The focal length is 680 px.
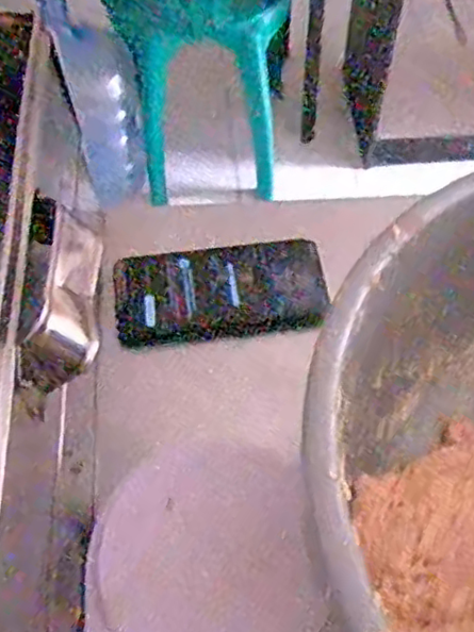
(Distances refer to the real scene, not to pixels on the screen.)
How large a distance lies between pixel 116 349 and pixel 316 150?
1.506m

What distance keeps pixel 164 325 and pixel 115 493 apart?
5.64 inches

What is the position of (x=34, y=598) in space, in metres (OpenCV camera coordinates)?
(-0.112, 0.156, 0.371)

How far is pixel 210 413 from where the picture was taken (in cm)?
46.3

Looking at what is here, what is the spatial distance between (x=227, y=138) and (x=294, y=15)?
318 millimetres

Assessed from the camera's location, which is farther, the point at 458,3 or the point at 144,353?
the point at 458,3

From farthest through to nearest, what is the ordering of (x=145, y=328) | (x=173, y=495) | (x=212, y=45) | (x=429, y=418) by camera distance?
(x=212, y=45), (x=145, y=328), (x=429, y=418), (x=173, y=495)

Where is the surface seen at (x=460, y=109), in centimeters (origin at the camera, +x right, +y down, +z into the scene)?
(62.6, -57.9, 190.4)

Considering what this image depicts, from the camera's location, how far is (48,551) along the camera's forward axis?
1.251 feet

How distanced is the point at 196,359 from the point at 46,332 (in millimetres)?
197

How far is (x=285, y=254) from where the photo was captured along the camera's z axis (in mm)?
547

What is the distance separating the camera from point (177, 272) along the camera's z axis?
1.746ft

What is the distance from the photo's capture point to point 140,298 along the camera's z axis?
0.517 meters

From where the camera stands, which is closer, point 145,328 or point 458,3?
point 145,328

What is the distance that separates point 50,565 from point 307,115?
1580 mm

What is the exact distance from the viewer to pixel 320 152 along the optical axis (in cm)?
189.1

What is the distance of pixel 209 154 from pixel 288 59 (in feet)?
0.981

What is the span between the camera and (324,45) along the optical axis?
1677 mm

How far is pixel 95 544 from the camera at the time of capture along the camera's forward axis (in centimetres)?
39.3

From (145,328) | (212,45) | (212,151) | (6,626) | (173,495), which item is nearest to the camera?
(6,626)

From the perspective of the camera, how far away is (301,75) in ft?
5.516

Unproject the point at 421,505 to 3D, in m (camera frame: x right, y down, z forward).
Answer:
(0.110, 0.114, 0.399)

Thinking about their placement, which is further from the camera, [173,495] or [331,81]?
[331,81]
